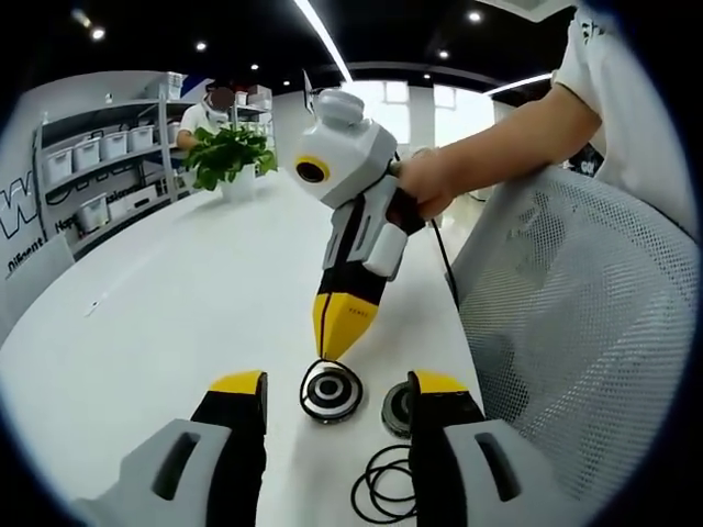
The z-distance from the camera to the plant at (225, 154) is 644 mm.
The z-distance from the camera to pixel (260, 118) is 3650 mm.
The z-distance from the camera to pixel (211, 317) is 234 mm.
The z-distance from the camera to the metal wheel at (332, 393) is 141 mm.
The z-distance from the camera to pixel (366, 125) is 146 mm.
The z-distance from the camera to pixel (466, 419) is 62 mm.
